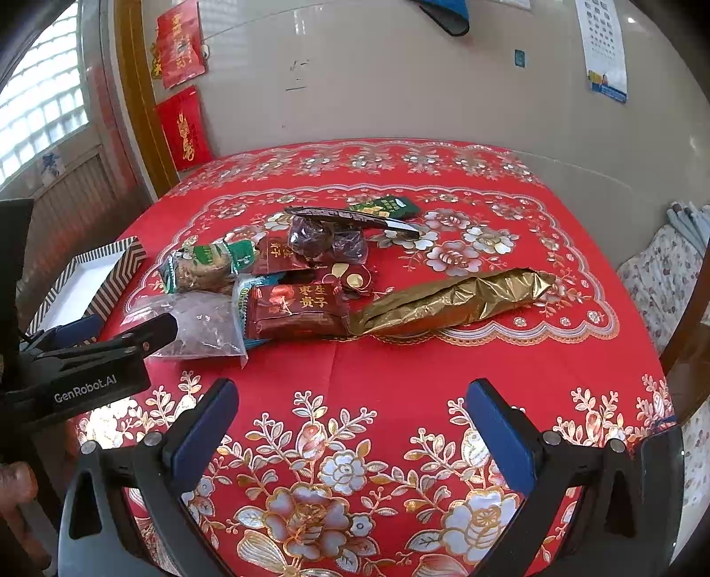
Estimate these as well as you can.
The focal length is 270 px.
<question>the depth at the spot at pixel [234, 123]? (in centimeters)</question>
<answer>approx. 58.7 centimetres</answer>
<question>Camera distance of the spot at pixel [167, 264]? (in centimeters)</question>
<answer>approx. 23.4 centimetres</answer>
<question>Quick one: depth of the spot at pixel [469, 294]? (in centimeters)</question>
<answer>approx. 19.1 centimetres</answer>
